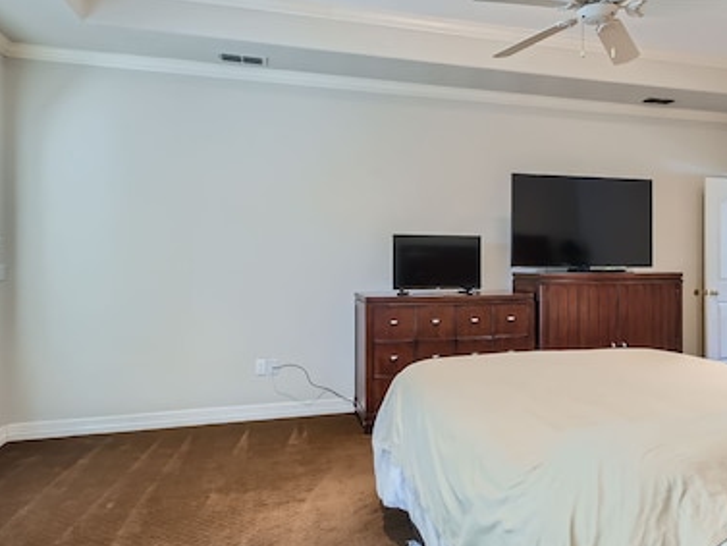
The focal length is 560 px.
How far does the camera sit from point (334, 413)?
453 centimetres

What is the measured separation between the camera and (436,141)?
15.1 ft

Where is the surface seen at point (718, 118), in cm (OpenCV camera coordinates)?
(346, -150, 494)

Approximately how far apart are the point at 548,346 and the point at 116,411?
127 inches

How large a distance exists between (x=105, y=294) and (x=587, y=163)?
4072mm

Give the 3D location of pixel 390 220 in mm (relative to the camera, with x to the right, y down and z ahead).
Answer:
(245, -431, 4564)

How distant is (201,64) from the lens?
4.28 metres

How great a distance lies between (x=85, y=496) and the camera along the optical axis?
3191 mm

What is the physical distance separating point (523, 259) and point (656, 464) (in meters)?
3.48

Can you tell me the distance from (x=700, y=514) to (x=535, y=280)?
3.42m

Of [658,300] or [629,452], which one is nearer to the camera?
[629,452]

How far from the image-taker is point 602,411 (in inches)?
68.8

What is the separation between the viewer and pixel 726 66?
14.0ft

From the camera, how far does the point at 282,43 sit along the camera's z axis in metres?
3.79

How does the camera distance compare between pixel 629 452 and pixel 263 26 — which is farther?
pixel 263 26

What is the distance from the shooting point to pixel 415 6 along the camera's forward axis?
3680mm

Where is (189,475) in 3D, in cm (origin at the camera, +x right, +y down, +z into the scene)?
(-96, 115, 341)

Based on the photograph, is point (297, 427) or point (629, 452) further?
point (297, 427)

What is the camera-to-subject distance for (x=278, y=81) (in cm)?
439

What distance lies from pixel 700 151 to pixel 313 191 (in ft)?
12.3

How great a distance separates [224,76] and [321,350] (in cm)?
222

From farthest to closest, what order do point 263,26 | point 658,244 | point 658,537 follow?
point 658,244
point 263,26
point 658,537

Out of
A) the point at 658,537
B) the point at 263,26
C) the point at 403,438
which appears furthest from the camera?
the point at 263,26
